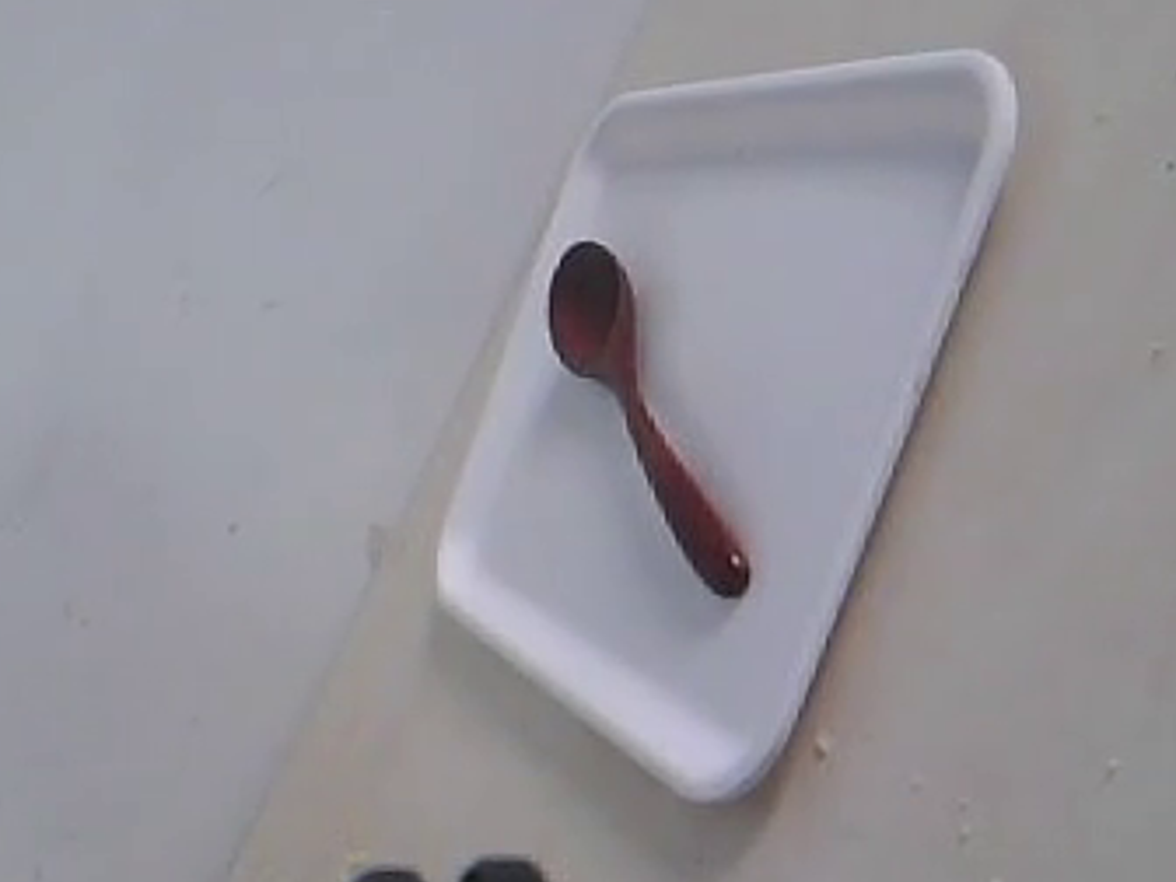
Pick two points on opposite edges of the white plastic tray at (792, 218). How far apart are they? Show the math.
Actual size ≈ 20.0 cm
Opposite edges: (579, 713), (829, 66)
Size in the image = √((829 - 579)² + (713 - 66)²) = 694 px
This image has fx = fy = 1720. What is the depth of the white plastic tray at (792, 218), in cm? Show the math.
Distance = focal length × actual size / size in the image = 1720 × 20.0 / 694 = 49.6 cm
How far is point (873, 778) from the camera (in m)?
0.386
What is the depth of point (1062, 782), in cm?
33.5
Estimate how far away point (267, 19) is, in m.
0.621
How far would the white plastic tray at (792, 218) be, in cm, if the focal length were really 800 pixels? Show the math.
Distance = focal length × actual size / size in the image = 800 × 20.0 / 694 = 23.1 cm
